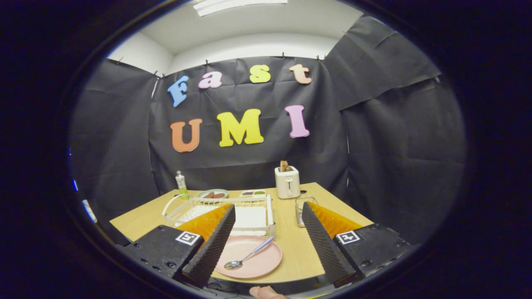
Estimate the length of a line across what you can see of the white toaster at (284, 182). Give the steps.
Real size: about 12.2 cm
Edges: (275, 183), (299, 181)
Size in the image = sqrt((299 - 275)^2 + (183 - 181)^2) = 24 px
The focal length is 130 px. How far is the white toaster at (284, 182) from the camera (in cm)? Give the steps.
Depth = focal length * real size / size in the image = 130 * 12.2 / 24 = 66.1 cm
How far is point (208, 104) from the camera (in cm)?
94.0
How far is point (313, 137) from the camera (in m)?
1.010
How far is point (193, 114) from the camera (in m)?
0.926
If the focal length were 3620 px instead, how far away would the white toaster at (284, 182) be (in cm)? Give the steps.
Depth = focal length * real size / size in the image = 3620 * 12.2 / 24 = 1840.2 cm
